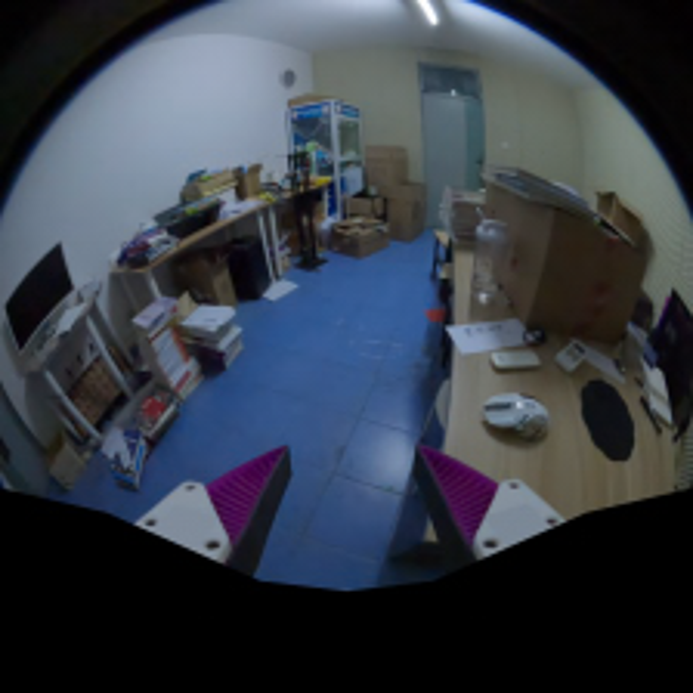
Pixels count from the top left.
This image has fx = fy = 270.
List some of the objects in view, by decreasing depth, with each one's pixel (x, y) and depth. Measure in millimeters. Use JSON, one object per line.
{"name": "cardboard box", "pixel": [363, 205], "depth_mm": 2892}
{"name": "cardboard box", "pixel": [406, 205], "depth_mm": 2818}
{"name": "cardboard box", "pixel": [385, 165], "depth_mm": 2661}
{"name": "cardboard box", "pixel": [360, 236], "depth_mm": 2518}
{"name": "cardboard box", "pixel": [249, 180], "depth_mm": 1926}
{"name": "black computer tower", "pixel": [245, 261], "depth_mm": 1922}
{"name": "cardboard box", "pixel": [205, 276], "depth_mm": 1729}
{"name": "book stack", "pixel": [211, 332], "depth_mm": 1350}
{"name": "book stack", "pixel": [165, 354], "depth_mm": 1196}
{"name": "cardboard box", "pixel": [459, 211], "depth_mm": 876}
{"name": "white paper sheet", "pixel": [508, 332], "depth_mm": 551}
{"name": "clear plastic bottle", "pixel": [490, 242], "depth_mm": 543}
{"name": "white computer mouse", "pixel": [524, 416], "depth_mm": 342}

